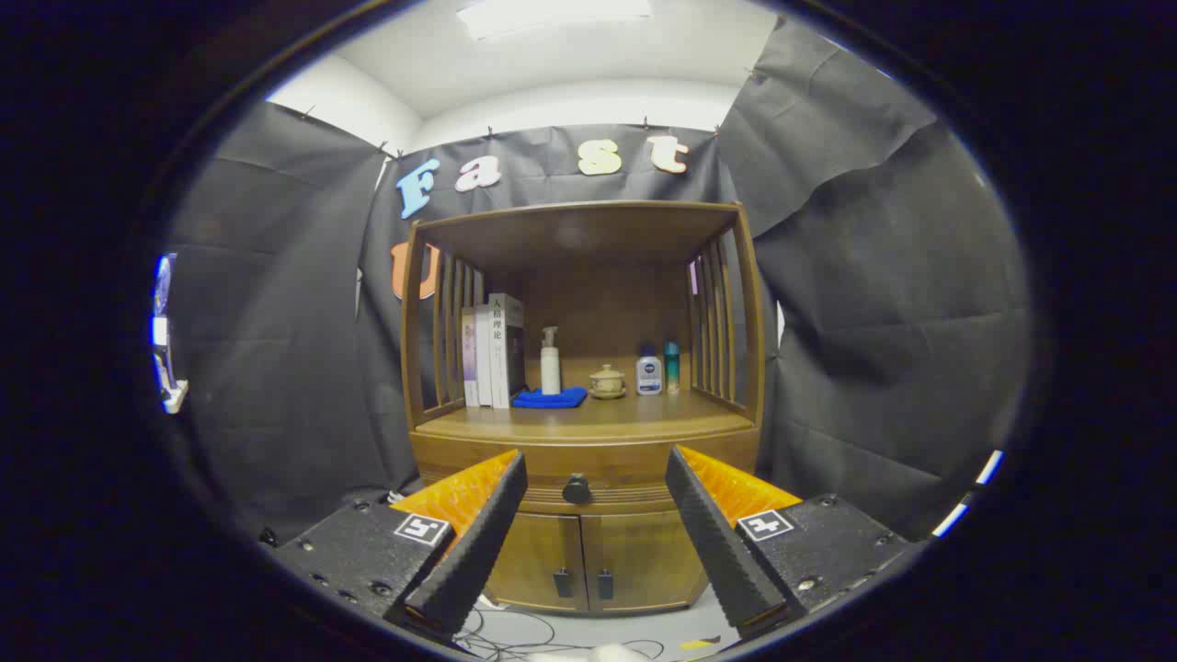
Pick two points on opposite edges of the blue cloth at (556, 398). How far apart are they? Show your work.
Real size ≈ 15.6 cm
Edge pixels: (512, 401), (584, 397)
Apparent size = √((584 - 512)² + (401 - 397)²) = 72 px
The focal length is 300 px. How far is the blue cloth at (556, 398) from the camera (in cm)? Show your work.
Distance from the camera = focal length × real size / apparent size = 300 × 15.6 / 72 = 65.0 cm
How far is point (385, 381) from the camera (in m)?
0.994
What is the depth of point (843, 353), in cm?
62.2
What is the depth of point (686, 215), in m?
0.441
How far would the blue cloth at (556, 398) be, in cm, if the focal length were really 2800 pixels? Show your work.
Distance from the camera = focal length × real size / apparent size = 2800 × 15.6 / 72 = 606.7 cm
